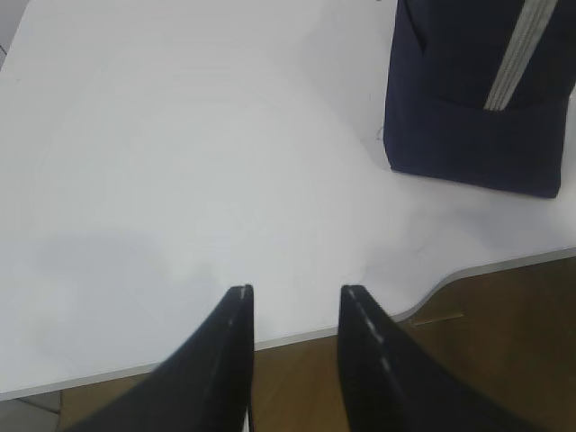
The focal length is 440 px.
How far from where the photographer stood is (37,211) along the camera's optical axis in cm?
42.9

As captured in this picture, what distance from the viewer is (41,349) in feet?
1.144

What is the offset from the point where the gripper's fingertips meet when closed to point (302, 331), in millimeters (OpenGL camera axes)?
(9, -66, -211)

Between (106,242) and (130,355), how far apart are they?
4.25 inches

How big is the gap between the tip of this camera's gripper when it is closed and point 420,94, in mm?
255

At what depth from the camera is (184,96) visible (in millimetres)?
494

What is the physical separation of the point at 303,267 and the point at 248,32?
1.070 ft

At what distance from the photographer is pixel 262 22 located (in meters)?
0.555

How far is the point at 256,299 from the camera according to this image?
0.348 meters

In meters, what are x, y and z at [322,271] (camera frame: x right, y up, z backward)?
(0.028, -0.056, -0.354)

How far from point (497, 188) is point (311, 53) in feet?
0.838

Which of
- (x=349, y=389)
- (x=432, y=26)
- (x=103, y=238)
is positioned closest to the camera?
(x=349, y=389)

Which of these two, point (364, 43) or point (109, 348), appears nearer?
point (109, 348)

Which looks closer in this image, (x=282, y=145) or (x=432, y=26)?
(x=432, y=26)

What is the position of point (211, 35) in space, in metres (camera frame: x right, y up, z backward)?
(-0.095, 0.205, -0.552)

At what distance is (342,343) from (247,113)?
382 mm

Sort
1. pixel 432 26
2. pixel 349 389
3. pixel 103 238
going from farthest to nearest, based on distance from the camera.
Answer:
pixel 103 238 → pixel 432 26 → pixel 349 389

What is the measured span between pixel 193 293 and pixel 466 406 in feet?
1.024

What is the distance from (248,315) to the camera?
10.6 cm

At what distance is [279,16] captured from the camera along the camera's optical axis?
0.556 meters

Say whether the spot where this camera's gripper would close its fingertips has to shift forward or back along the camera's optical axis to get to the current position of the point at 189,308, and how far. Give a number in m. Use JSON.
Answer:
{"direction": "forward", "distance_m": 0.231}

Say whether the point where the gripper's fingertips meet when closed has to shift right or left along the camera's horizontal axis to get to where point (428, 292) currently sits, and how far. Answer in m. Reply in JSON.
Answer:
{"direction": "right", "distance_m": 0.104}

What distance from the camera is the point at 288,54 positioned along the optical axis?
0.511 meters

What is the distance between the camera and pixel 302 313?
0.338 metres

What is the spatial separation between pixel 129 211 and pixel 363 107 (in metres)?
0.249

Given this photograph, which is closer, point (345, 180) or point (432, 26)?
point (432, 26)

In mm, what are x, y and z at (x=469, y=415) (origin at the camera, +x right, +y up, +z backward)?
(26, -31, -64)
